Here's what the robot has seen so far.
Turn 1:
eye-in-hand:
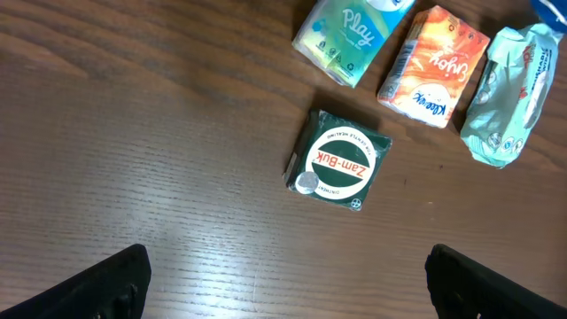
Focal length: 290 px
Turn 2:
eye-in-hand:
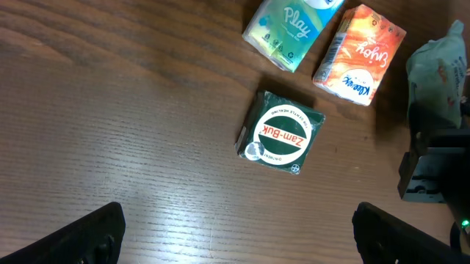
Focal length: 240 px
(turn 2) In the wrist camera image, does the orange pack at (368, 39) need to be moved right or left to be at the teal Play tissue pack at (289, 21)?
left
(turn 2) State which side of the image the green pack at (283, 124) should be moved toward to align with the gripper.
left
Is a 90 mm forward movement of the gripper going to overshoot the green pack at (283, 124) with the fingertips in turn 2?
No.
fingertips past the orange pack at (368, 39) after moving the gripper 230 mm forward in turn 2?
Yes.
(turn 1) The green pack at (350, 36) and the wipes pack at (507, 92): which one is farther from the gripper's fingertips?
wipes pack
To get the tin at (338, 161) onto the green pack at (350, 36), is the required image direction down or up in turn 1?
up
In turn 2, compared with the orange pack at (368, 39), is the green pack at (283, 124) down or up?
down
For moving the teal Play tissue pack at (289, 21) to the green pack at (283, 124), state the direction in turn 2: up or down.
down
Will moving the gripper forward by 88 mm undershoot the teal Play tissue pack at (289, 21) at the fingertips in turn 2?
Yes.
